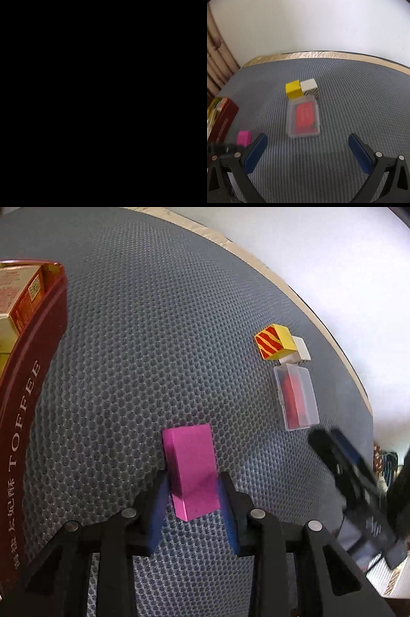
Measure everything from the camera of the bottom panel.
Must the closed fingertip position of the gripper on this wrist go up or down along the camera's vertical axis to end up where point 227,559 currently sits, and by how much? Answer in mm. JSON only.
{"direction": "down", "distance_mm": 96}

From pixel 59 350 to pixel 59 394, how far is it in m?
0.034

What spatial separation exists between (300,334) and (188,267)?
218 mm

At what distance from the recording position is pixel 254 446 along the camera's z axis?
0.600ft

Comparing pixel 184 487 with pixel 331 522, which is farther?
pixel 331 522

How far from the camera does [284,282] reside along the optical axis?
32.8 cm

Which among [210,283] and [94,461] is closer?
[94,461]

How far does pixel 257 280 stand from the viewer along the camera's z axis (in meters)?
0.261

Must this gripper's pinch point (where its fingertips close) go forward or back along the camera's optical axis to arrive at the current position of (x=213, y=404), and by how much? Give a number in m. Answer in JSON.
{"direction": "forward", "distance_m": 0.036}

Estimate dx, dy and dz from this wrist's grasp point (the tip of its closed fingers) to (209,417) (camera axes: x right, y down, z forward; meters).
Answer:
(0.012, -0.037, 0.032)

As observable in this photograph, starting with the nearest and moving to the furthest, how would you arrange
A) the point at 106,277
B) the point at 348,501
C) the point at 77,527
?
the point at 77,527
the point at 348,501
the point at 106,277

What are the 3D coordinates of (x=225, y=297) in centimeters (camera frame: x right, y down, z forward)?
(2.7, -13.9, 20.5)

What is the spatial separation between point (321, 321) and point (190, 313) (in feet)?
1.317

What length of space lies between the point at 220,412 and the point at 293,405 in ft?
0.298

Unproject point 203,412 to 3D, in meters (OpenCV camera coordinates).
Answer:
(-0.001, 0.000, 0.159)

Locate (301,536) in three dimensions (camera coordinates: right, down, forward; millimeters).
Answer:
(41, 50, 61)

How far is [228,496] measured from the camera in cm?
9.0

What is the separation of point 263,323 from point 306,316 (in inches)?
7.51

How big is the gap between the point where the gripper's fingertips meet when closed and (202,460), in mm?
11

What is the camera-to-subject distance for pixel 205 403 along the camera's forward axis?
0.529 ft

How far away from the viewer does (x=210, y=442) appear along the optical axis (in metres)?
0.138

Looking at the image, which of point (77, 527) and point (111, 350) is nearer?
point (77, 527)

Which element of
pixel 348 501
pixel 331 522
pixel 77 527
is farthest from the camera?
pixel 331 522

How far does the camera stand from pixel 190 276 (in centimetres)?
18.4

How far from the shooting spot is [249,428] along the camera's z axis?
184mm

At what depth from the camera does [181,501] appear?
0.117m

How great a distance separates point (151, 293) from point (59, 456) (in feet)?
0.514
